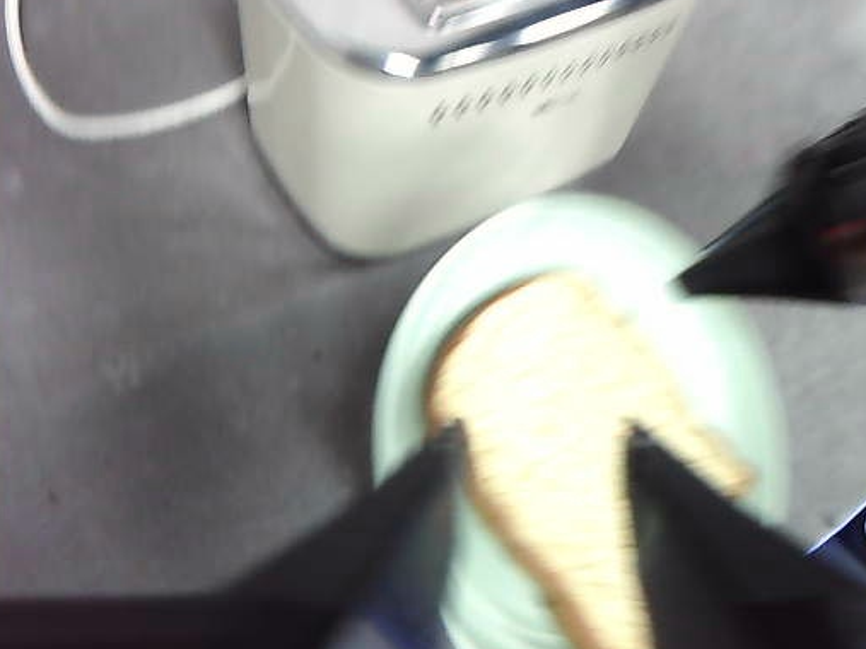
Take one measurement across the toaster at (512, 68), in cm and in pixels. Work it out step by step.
Actual size ≈ 24.8 cm
Edges: (245, 68), (661, 68)
Size in pixels = 661 - 245 = 416 px
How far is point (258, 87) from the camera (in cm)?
44.6
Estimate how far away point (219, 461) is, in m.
0.41
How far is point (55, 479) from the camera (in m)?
0.39
